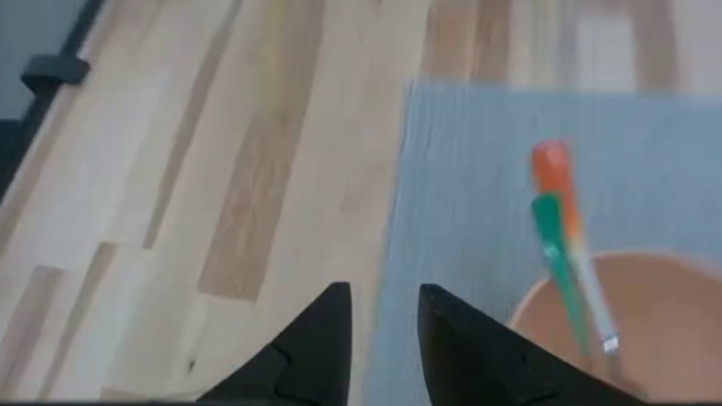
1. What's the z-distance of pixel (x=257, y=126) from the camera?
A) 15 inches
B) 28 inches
A
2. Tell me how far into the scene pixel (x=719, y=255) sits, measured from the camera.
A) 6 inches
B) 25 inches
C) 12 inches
C
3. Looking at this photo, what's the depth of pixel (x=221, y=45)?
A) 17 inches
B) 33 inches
A
